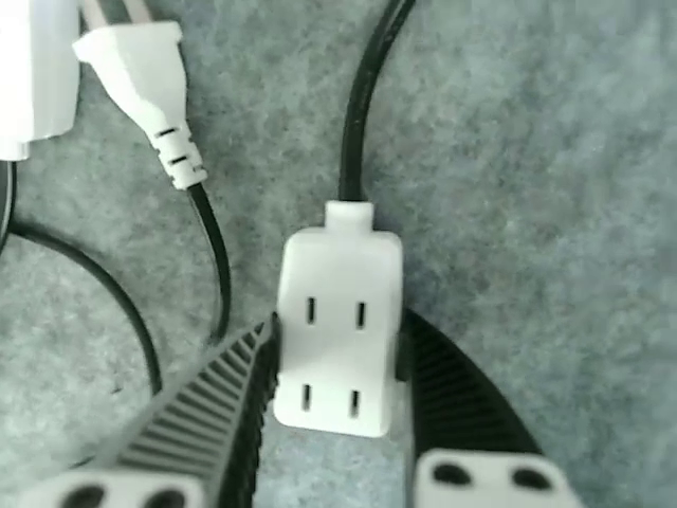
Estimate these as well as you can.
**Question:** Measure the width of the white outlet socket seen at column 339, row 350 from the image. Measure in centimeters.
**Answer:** approximately 2.9cm

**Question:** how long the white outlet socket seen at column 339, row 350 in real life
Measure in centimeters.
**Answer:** approximately 5.5cm

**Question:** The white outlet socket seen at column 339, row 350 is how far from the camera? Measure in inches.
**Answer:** approximately 4.5in

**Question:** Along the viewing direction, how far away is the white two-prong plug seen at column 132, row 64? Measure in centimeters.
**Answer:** approximately 10.7cm

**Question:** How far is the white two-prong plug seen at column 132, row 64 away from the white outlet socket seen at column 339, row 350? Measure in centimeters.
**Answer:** approximately 8.0cm

